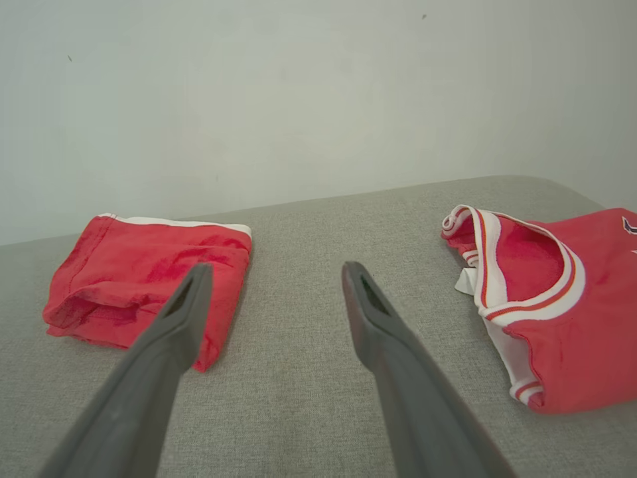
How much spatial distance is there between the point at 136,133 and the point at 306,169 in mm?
323

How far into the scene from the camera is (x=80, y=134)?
1.871 feet

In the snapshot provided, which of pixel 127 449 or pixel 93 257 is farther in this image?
pixel 93 257

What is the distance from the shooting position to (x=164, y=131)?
0.58m

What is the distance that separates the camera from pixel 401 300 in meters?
0.26

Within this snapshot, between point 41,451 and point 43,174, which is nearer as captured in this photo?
point 41,451

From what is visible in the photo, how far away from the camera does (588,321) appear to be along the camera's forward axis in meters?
0.20

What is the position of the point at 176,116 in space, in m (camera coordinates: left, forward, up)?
(0.253, 0.568, 0.219)

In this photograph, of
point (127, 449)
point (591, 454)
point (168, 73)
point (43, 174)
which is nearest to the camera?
point (127, 449)

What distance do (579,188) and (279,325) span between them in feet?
2.32

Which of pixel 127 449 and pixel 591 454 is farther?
pixel 591 454

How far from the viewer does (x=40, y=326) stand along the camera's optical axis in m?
0.27

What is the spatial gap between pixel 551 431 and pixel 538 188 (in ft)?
1.16

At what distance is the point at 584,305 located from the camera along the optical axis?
8.13 inches

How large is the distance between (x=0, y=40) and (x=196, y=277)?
28.41 inches

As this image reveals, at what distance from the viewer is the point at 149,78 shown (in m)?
0.54

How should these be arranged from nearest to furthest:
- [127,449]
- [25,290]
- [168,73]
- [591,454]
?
[127,449], [591,454], [25,290], [168,73]

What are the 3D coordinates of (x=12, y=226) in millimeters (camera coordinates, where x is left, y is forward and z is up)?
(682, 647, 31)

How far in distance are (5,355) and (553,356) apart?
41.1 centimetres

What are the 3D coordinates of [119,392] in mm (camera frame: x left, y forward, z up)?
(40, 59, -31)

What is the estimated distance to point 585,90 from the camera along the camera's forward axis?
586 millimetres

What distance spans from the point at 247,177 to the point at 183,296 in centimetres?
56.5

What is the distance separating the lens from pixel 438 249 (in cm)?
31.6
